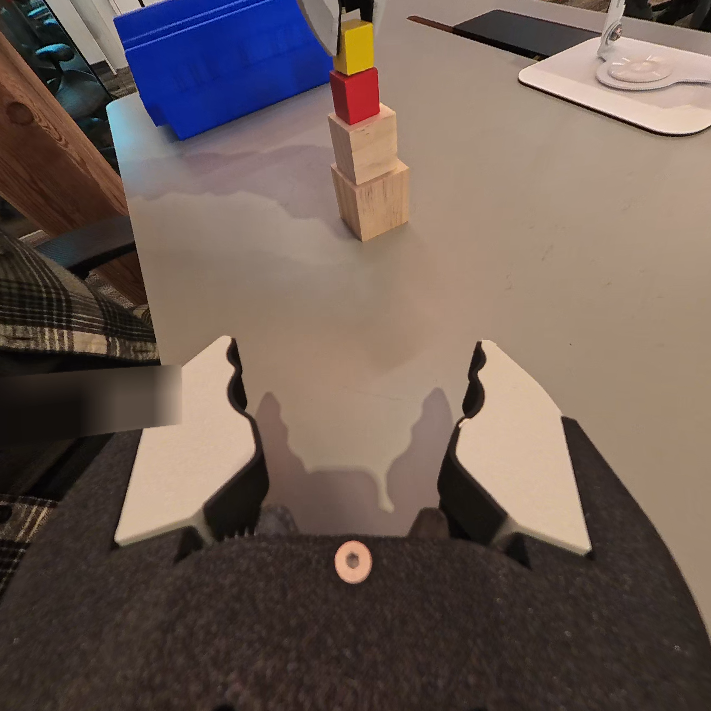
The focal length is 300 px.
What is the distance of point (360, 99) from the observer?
0.20 metres

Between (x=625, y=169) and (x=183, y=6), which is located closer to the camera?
(x=625, y=169)

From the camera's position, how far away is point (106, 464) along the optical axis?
6.8cm

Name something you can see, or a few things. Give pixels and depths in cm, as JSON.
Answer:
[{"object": "grey worktop", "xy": [500, 269], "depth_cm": 24.5}, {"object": "red cube", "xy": [354, 95], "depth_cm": 20.1}]

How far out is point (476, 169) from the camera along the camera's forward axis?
31.5 centimetres

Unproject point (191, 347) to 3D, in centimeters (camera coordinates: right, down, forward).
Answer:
(-13.8, -0.7, 25.1)

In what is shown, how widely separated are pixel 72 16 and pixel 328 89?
15.879 ft

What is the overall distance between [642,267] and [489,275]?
0.360ft

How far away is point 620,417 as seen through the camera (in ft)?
0.58

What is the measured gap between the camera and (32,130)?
1.845 feet

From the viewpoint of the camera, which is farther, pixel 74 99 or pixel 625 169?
pixel 74 99

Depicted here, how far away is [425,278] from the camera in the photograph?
0.25m

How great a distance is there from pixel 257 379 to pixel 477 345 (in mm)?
165

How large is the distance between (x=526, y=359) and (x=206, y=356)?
0.20m

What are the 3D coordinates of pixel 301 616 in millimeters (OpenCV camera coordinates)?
(-8, 38, 43)

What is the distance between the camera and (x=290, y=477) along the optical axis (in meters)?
0.19

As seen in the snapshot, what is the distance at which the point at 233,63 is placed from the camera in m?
0.41

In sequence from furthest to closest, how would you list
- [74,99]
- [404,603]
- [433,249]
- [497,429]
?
[74,99] → [433,249] → [497,429] → [404,603]
